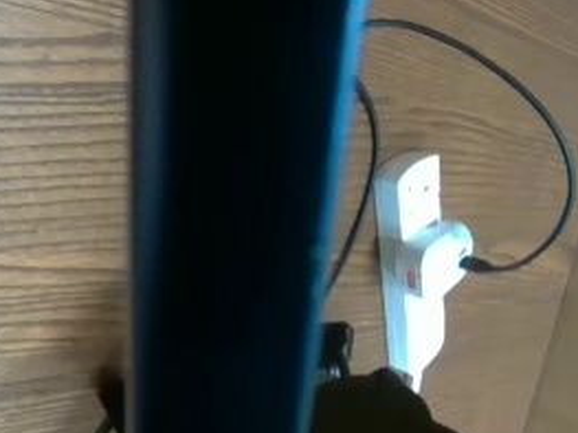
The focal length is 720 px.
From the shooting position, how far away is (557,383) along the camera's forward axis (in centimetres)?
100.6

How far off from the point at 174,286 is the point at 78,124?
34.3 cm

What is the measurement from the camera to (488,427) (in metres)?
0.923

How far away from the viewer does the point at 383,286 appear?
2.119 feet

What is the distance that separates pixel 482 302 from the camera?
2.660 feet

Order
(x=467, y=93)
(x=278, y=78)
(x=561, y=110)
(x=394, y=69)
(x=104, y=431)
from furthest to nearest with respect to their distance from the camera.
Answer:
(x=561, y=110)
(x=467, y=93)
(x=394, y=69)
(x=104, y=431)
(x=278, y=78)

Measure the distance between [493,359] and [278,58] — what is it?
884 millimetres

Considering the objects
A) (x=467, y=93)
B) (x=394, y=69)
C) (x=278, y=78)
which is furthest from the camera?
(x=467, y=93)

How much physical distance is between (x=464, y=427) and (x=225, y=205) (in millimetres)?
884

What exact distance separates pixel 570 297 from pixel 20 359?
806mm

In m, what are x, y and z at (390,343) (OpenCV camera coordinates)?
(0.090, 0.118, 0.673)

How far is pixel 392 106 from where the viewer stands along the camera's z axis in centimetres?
59.2

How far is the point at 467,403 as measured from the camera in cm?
85.1

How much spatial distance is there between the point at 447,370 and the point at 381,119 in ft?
1.079

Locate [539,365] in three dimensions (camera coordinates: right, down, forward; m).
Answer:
(0.327, 0.201, 1.002)

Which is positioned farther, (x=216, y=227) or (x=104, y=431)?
(x=104, y=431)

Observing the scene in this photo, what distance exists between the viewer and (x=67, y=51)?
0.357 m

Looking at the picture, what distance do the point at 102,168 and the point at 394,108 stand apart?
282 mm

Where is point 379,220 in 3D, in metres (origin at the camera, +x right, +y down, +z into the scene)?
(0.071, 0.005, 0.612)

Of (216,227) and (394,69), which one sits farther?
(394,69)

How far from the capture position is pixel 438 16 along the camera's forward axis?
0.611 meters

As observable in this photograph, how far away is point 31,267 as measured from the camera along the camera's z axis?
36.5 cm

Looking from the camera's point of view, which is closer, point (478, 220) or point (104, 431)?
point (104, 431)
